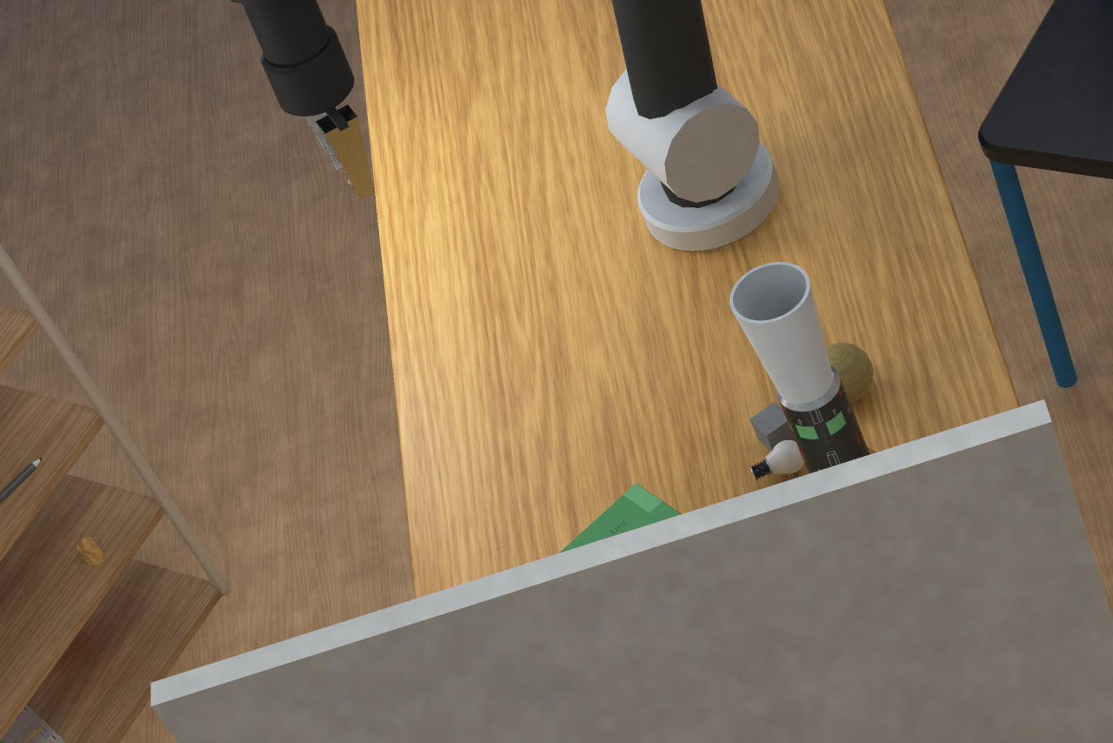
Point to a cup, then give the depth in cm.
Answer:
[784,329], 212.7 cm

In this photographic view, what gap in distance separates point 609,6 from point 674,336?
0.543 meters

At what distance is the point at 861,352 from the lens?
2.521m

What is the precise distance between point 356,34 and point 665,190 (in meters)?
2.111

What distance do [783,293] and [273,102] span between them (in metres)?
2.658

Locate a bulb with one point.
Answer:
(779,460)

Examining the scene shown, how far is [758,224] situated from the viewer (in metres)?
2.743

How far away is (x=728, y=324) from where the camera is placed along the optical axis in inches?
105.08

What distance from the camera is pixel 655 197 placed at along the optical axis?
2.777 meters

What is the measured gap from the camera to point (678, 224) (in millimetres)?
2737

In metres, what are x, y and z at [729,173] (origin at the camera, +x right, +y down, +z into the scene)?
(0.171, -0.196, 2.703)

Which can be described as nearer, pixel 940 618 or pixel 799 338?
pixel 940 618

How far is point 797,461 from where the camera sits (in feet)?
8.179

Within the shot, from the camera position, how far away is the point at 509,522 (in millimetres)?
2588

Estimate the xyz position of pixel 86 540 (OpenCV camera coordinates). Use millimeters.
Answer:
(-648, 233, 3769)

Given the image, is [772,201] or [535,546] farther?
[772,201]

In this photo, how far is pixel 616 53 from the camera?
3.011 metres

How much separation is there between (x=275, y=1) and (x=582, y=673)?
32.27 inches

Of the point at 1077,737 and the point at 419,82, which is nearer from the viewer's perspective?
the point at 1077,737
